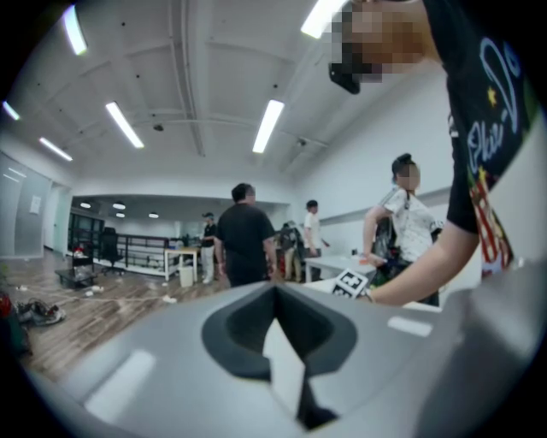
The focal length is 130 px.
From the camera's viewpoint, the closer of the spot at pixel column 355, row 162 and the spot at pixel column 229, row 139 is the spot at pixel column 355, row 162.
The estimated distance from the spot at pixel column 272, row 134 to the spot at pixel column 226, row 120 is 1.09 m.
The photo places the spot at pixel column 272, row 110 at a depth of 1.57 m.
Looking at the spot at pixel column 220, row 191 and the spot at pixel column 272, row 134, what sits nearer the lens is the spot at pixel column 272, row 134.
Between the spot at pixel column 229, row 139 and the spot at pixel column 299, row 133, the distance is 1.73 m.
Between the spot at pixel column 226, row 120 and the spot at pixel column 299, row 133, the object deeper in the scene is the spot at pixel column 299, row 133.
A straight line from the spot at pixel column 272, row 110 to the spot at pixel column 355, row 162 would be 1.65 m long.
